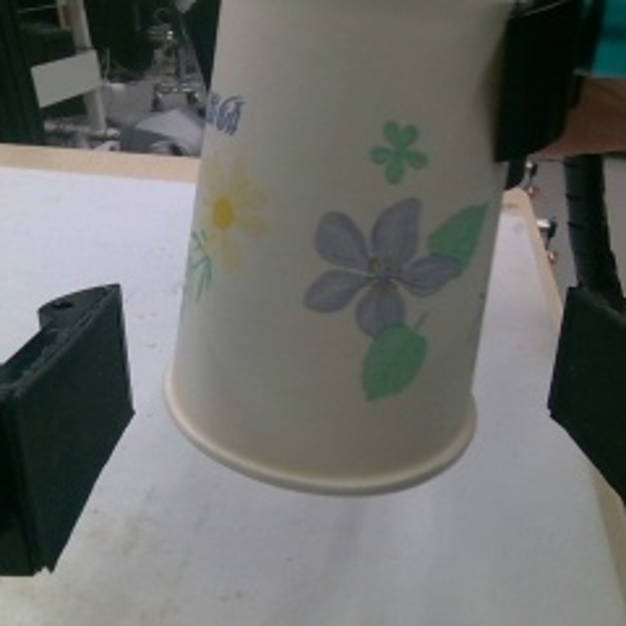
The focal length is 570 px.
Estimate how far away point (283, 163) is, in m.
0.085
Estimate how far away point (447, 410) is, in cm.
10.7
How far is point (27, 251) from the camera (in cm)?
37.8
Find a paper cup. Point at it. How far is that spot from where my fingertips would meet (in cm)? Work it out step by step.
Where the fingertips would meet: at (338, 349), depth ~ 11.4 cm
Paper cup: at (353, 178), depth ~ 8.3 cm
Forward = object depth - fingertip depth = 8.3 - 11.4 = -3.1 cm
Right of the fingertips ~ 0.0 cm
Down from the fingertips ~ -2.7 cm
Distance = sqrt(forward**2 + right**2 + down**2) = sqrt((-3.1)**2 + 0.0**2 + (-2.7)**2) = 4.1 cm
